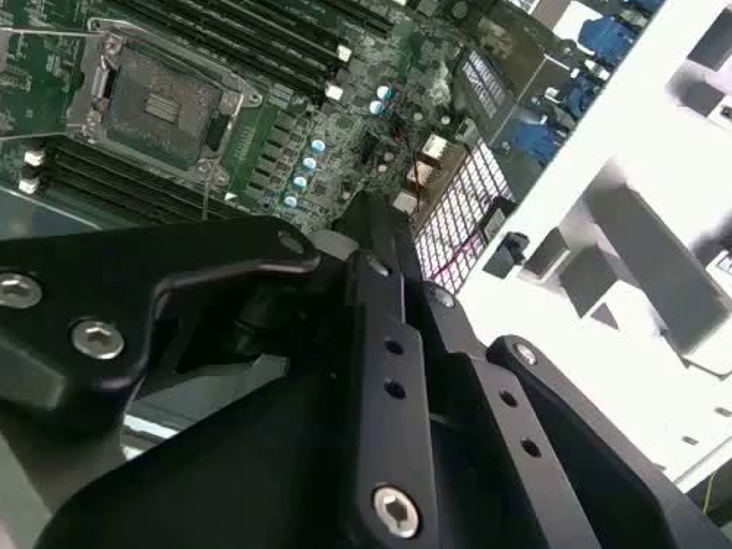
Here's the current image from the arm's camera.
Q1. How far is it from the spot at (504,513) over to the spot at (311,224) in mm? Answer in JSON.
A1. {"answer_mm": 314}

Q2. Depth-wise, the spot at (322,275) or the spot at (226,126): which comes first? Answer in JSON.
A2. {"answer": "spot at (322,275)"}

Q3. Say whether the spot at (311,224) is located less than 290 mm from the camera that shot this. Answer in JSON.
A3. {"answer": false}

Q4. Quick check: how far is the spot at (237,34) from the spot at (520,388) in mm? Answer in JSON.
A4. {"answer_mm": 276}

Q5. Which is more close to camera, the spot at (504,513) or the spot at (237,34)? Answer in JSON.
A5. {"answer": "spot at (504,513)"}

